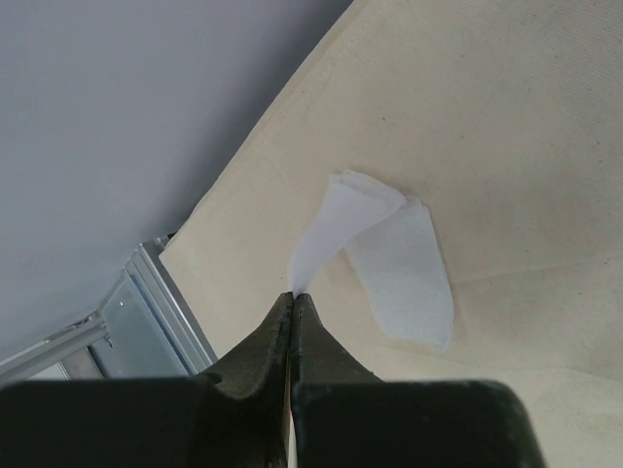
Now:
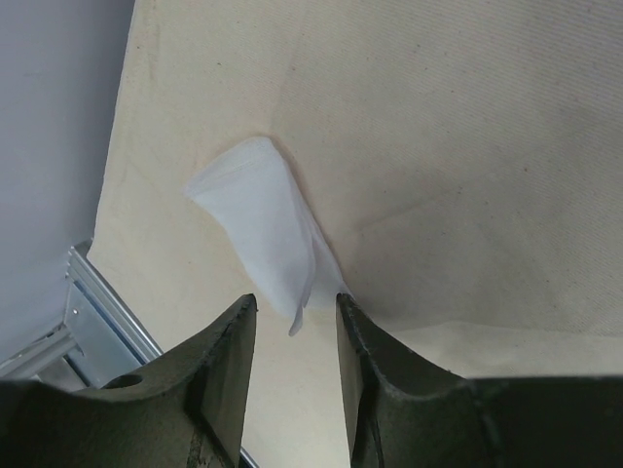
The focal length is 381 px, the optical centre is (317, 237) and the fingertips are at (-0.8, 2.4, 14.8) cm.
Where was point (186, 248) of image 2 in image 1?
[283, 264]
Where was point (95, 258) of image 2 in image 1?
[168, 259]
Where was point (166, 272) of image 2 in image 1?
[251, 283]
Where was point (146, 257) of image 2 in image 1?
[230, 266]
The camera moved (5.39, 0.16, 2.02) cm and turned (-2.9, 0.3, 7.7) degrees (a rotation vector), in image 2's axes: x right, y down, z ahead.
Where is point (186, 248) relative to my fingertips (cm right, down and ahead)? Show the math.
Same point in image 1: (283, 264)
Lens distortion: small
Without the rotation = (283, 264) rotated by (2.9, -0.3, -7.7) degrees = (284, 249)
Parallax in x = 284 - 186 = 98 px
Pixels from centre = 284 - 317 = -33 px
Depth = (focal length * move right - pixels from centre * move ahead) / parallax = (381 * 5.39 - (-33) * 2.02) / 98 = (2053.59 - (-66.66)) / 98 = 2120.25 / 98 = 21.6 cm
Right of the camera = (x - centre x) * depth / focal length = (186 - 317) * 21.6 / 381 = -7.4 cm
Down from the camera = (y - centre y) * depth / focal length = (248 - 237) * 21.6 / 381 = 0.6 cm
From the fingertips = (right, down, depth) - fingertips = (-7.4, 0.6, 21.6) - (-0.8, 2.4, 14.8) = (-6.6, -1.8, 6.8) cm
Between the fingers? no
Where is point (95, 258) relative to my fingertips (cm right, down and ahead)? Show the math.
Same point in image 1: (168, 259)
Lens distortion: small
Without the rotation = (168, 259) rotated by (2.9, -0.3, -7.7) degrees = (169, 260)
Parallax in x = 169 - 95 = 74 px
Pixels from centre = 169 - 317 = -148 px
Depth = (focal length * move right - pixels from centre * move ahead) / parallax = (381 * 5.39 - (-148) * 2.02) / 74 = (2053.59 - (-298.96)) / 74 = 2352.55 / 74 = 31.8 cm
Right of the camera: about -18.8 cm
Down from the camera: about 1.8 cm
From the fingertips = (right, down, depth) - fingertips = (-18.8, 1.8, 31.8) - (-0.8, 2.4, 14.8) = (-18.0, -0.6, 17.0) cm
Between the fingers? no
